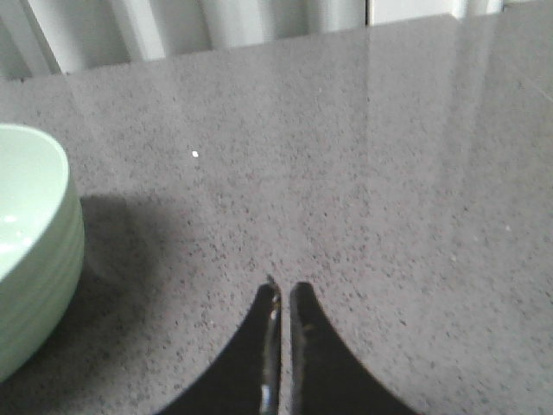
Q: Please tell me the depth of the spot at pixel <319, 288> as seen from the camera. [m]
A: 0.280
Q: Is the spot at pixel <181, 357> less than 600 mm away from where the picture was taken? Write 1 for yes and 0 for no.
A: 1
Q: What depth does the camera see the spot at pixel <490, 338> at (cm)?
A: 24.1
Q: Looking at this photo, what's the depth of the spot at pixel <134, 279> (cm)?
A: 30.4
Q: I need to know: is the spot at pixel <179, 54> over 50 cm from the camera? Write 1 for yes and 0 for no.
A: 1
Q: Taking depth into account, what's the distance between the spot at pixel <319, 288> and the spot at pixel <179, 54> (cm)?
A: 46.4
